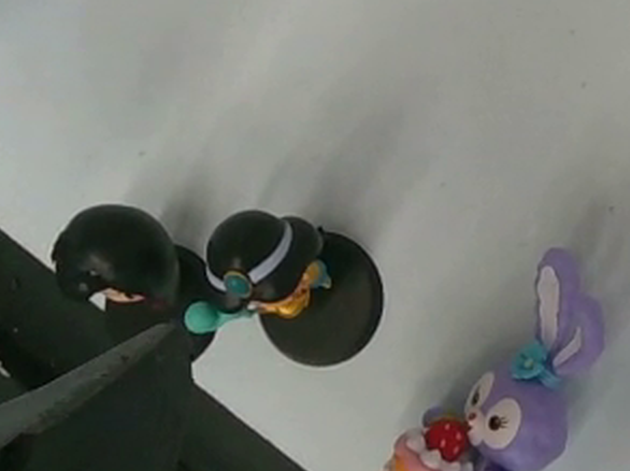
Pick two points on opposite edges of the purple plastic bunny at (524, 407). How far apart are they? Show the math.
Real size ~ 3.0 cm
Opposite edges: (474, 388), (566, 423)
Apparent size = sqrt((566 - 474)**2 + (423 - 388)**2) = 98 px
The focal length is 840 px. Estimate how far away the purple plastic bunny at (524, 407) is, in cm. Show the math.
Depth = focal length * real size / apparent size = 840 * 3.0 / 98 = 25.7 cm
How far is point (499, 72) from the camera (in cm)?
28.7
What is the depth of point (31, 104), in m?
0.329
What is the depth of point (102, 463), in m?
0.110
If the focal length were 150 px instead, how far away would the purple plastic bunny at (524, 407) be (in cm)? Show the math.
Depth = focal length * real size / apparent size = 150 * 3.0 / 98 = 4.6 cm
